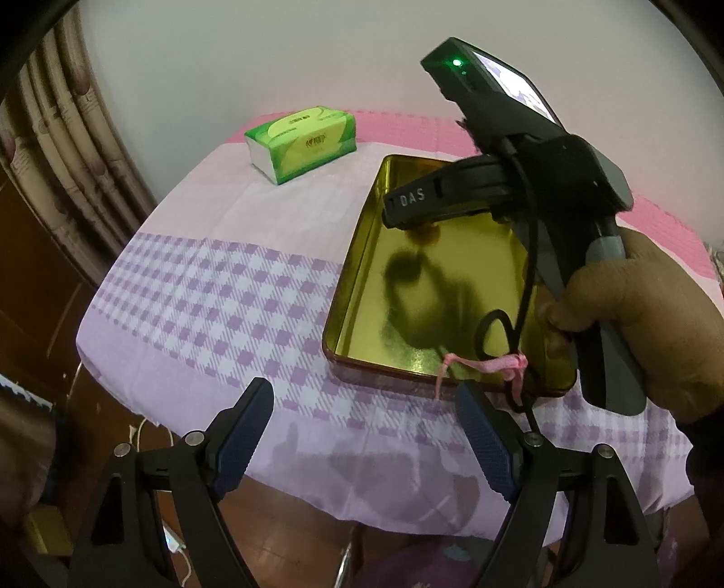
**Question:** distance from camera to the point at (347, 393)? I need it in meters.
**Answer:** The point at (347, 393) sits about 0.195 m away.

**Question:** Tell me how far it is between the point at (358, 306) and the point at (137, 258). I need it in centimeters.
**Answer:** roughly 31.5 cm

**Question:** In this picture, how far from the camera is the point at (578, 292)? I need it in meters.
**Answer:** Roughly 0.085 m from the viewpoint.

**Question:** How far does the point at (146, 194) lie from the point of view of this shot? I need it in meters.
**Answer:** 0.794 m, roughly.

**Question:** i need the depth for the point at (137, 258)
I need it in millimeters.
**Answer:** Somewhere near 283 mm.

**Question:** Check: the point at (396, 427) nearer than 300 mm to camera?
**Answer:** Yes.

